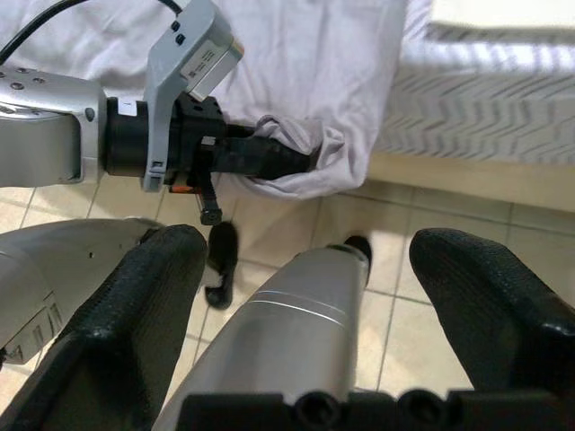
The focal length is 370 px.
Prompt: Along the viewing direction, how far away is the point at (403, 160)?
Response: 53.3 centimetres

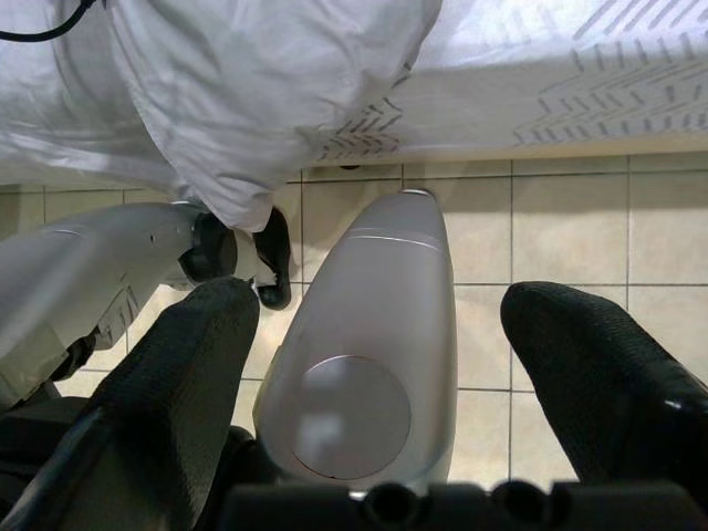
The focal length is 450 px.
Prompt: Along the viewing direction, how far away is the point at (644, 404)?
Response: 6.2 centimetres

